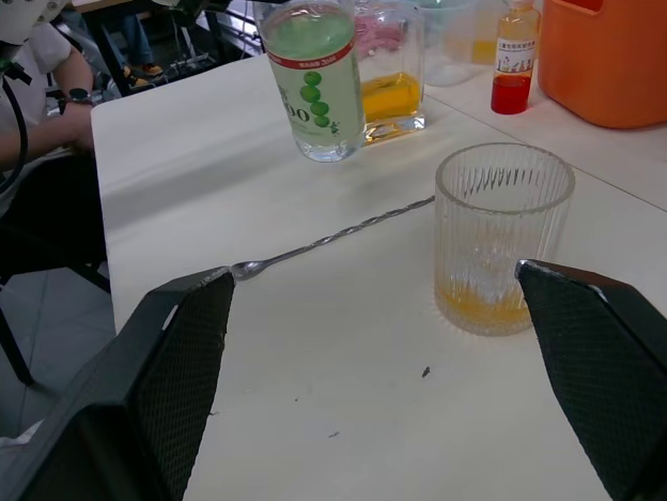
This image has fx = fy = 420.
the point at 234,207 distance to camera:
15.4 inches
real distance the point at 530,67 to the point at 234,207:
13.1 inches
viewer distance to the point at 544,192:
9.0 inches
the point at 177,442 camera depth:
2.7 inches
